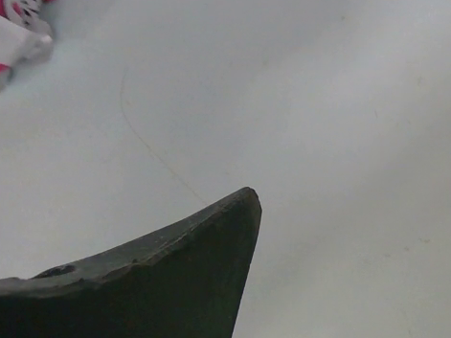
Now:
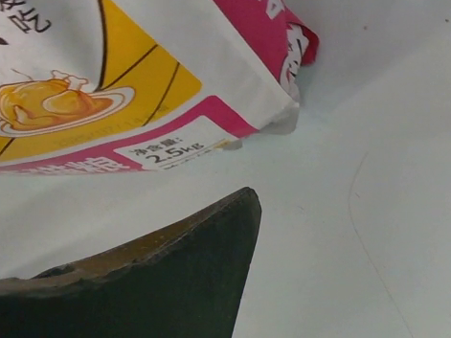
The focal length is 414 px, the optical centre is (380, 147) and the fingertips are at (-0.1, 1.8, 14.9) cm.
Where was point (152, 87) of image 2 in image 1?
out of view
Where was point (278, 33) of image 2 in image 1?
out of view
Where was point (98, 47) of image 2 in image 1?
out of view
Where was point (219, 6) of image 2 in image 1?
out of view
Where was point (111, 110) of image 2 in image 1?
out of view
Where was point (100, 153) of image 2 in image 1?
out of view
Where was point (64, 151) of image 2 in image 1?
out of view
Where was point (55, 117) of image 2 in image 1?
out of view
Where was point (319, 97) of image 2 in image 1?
[70, 28]
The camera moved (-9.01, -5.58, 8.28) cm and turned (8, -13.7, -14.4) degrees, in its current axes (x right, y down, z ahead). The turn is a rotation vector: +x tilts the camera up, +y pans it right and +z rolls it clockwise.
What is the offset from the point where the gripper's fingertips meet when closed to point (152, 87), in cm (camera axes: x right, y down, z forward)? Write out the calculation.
Match in image 1: out of view, so can't triangulate
Depth by eye: about 18.3 cm
Right of the camera = (x - centre x) * depth / focal length = (152 - 380) * 18.3 / 414 = -10.1 cm
Down from the camera = (y - centre y) * depth / focal length = (87 - 147) * 18.3 / 414 = -2.7 cm
From the fingertips = (right, down, depth) - fingertips = (-10.1, -2.7, 18.3) - (-0.1, 1.8, 14.9) = (-10.0, -4.5, 3.4) cm
Is that point where the fingertips would close? no
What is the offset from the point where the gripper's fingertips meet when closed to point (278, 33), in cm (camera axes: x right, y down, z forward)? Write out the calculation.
Match in image 1: out of view, so can't triangulate
Depth by eye: about 23.4 cm
Right of the camera = (x - centre x) * depth / focal length = (278 - 380) * 23.4 / 414 = -5.8 cm
Down from the camera = (y - centre y) * depth / focal length = (33 - 147) * 23.4 / 414 = -6.4 cm
From the fingertips = (right, down, depth) - fingertips = (-5.8, -6.4, 23.4) - (-0.1, 1.8, 14.9) = (-5.7, -8.2, 8.5) cm
Is that point where the fingertips would close? no
